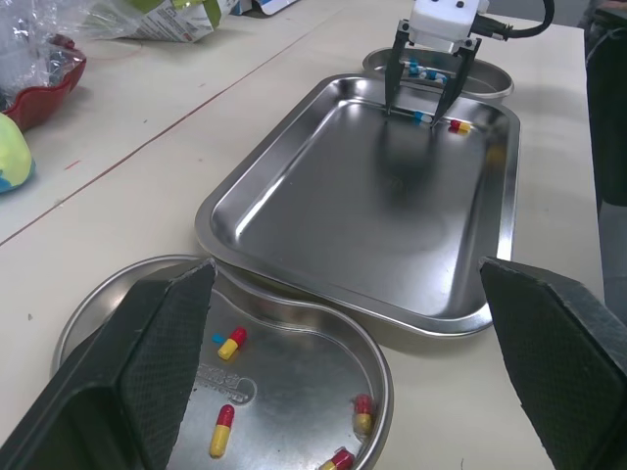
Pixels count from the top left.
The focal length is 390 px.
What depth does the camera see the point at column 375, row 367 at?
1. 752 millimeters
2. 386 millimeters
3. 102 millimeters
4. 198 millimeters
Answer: 4.
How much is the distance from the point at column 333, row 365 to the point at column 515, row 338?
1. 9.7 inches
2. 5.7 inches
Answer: 2.
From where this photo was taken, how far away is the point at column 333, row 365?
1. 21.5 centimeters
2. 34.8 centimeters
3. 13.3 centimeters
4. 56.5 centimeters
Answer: 1.
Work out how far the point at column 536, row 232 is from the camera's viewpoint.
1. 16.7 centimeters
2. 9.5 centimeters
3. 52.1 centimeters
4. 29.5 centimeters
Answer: 4.
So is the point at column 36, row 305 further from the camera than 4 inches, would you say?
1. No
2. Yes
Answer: 2.
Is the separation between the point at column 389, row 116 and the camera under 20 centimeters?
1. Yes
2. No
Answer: 2.
